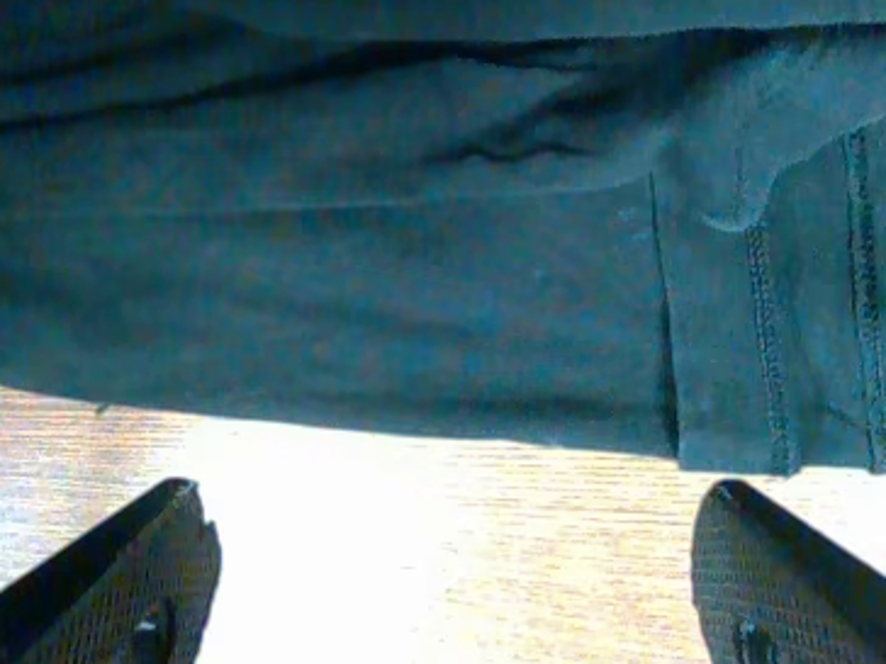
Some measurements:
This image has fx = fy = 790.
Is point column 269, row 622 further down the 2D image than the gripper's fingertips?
Yes.
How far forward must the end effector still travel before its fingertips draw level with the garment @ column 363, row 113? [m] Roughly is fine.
0.13 metres ahead.
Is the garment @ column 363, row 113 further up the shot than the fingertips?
Yes.
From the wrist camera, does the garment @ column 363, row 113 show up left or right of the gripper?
Left!
